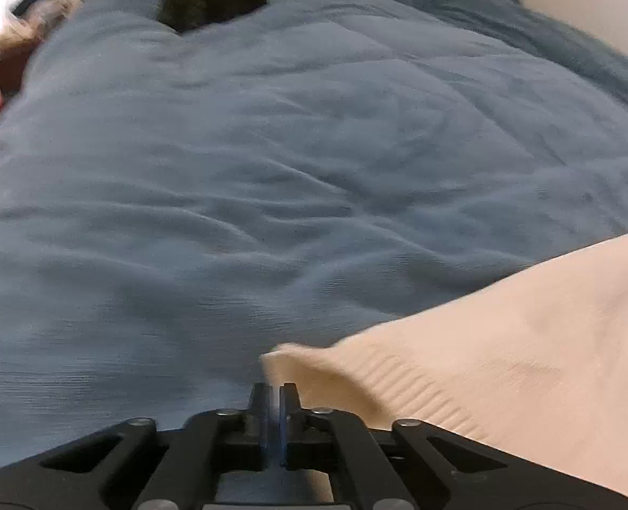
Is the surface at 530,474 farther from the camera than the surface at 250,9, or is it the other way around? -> surface at 250,9
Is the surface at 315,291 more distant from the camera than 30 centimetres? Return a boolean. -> false
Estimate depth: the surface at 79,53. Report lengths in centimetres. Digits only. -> 62.2
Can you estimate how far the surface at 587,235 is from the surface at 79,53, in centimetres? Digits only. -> 85.6
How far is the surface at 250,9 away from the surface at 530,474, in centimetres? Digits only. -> 104.7
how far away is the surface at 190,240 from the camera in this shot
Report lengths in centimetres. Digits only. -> 23.1
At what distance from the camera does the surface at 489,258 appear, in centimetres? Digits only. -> 23.8
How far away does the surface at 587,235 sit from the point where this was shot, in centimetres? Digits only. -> 25.2
